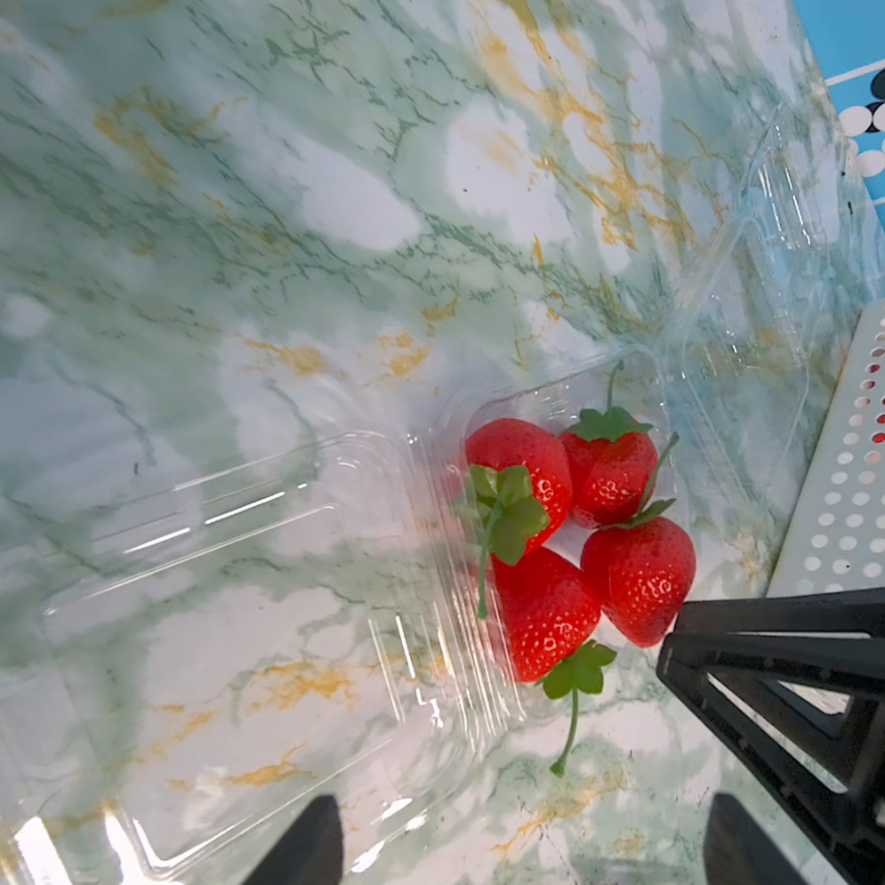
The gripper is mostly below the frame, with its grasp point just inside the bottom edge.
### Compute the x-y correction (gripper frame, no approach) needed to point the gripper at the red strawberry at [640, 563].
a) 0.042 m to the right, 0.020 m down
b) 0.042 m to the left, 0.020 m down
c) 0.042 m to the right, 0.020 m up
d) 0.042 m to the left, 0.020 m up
a)

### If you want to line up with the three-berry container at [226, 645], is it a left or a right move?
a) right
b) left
b)

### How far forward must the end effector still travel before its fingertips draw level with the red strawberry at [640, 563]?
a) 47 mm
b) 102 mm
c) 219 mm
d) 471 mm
b)

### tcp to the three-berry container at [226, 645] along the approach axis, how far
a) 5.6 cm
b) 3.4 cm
a)

